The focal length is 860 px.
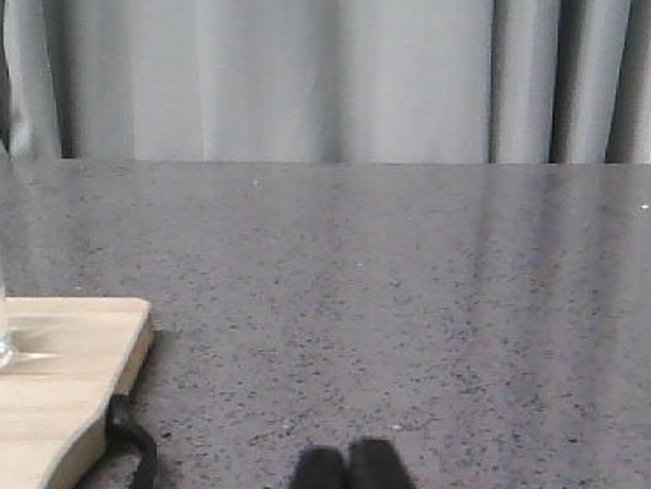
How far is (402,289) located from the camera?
446mm

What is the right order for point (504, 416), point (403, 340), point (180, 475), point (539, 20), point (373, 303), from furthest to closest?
point (539, 20) → point (373, 303) → point (403, 340) → point (504, 416) → point (180, 475)

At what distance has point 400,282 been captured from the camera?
0.45 m

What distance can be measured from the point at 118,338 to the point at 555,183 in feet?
1.32

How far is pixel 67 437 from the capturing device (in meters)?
0.28

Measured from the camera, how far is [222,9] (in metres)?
0.67

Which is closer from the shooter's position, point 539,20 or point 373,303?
point 373,303

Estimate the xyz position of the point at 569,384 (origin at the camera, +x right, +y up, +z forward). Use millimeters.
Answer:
(100, -57, 348)

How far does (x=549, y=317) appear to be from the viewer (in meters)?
0.41

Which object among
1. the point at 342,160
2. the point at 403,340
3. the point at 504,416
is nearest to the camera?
the point at 504,416

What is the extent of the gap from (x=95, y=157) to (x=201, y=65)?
0.12 m

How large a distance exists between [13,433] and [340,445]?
4.30 inches

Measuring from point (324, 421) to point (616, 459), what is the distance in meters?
0.11

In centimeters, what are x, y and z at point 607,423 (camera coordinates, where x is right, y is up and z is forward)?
(10.6, -6.7, 32.0)

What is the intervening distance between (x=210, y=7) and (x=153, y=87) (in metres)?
0.08

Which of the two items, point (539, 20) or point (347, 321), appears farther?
point (539, 20)

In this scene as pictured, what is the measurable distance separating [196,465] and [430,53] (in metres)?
0.47

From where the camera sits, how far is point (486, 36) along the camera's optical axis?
67.0 cm

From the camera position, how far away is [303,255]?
19.35 inches

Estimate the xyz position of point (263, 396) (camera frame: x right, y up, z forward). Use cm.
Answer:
(-2.5, -6.0, 33.9)

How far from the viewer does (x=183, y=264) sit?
1.569 ft

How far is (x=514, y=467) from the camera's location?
29.4cm

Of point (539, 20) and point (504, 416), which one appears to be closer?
point (504, 416)
